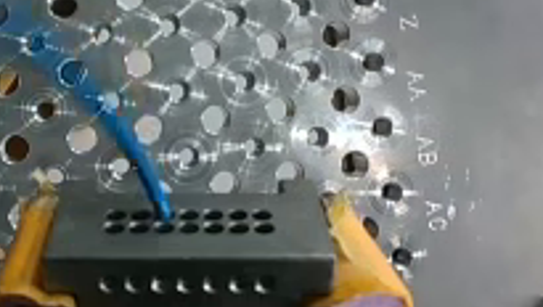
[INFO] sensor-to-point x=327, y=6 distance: 24.3 centimetres
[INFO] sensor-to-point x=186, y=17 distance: 23.4 centimetres
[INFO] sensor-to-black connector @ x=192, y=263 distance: 10.7 centimetres
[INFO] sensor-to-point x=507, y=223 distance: 25.8 centimetres
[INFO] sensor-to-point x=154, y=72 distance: 23.2 centimetres
